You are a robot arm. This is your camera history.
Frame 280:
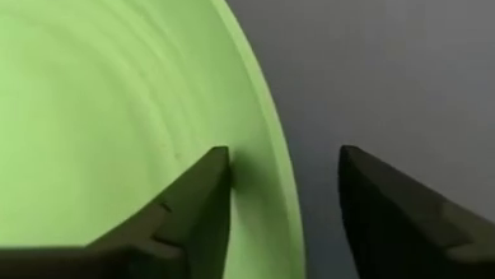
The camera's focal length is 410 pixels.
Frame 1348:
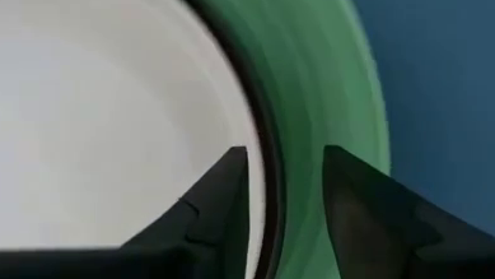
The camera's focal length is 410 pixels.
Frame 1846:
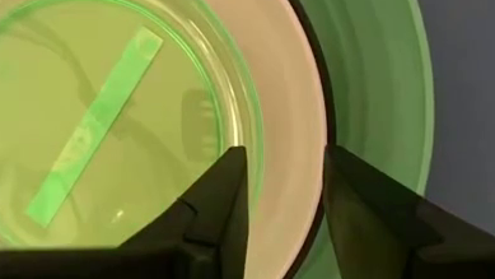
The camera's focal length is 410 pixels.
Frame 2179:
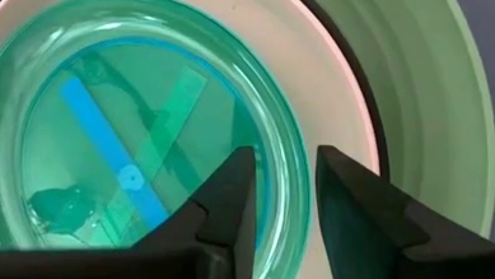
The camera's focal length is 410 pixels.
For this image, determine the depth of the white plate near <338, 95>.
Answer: 140 mm.
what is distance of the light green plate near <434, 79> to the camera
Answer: 138 mm.
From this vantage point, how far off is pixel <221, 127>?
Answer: 163 mm.
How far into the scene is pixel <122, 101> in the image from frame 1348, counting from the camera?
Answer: 155 mm.
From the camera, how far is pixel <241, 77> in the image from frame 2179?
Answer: 155 mm.
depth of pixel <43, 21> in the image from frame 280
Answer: 130 mm.
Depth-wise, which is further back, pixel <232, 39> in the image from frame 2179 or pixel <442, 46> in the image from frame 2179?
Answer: Pixel <232, 39> in the image from frame 2179.
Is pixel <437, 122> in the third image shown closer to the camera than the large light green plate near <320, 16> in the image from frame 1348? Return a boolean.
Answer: False
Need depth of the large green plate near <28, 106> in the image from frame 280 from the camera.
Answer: 131 mm.
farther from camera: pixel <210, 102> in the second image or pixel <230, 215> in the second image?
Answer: Pixel <210, 102> in the second image.
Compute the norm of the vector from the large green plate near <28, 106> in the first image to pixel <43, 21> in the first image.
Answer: 28 mm.
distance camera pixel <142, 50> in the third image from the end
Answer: 147 mm.
